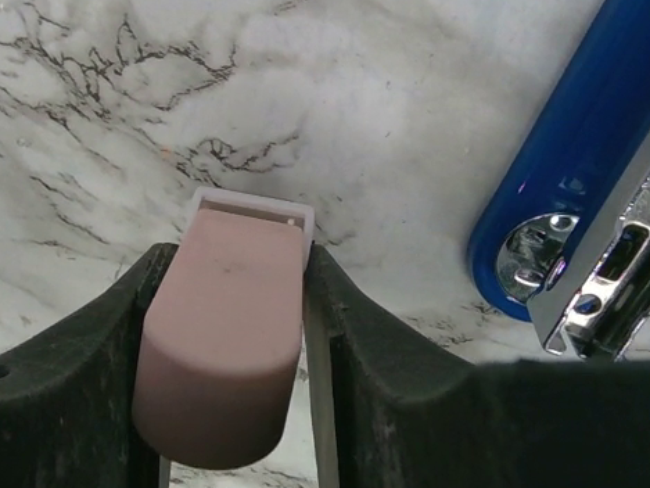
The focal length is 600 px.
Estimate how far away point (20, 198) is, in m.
0.18
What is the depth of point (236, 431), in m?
0.09
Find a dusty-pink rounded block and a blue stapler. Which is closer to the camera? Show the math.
Dusty-pink rounded block: pixel (221, 344), depth ≈ 9.3 cm
Blue stapler: pixel (631, 79), depth ≈ 12.2 cm
Depths: 9.3 < 12.2
Answer: dusty-pink rounded block
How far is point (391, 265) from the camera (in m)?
0.17
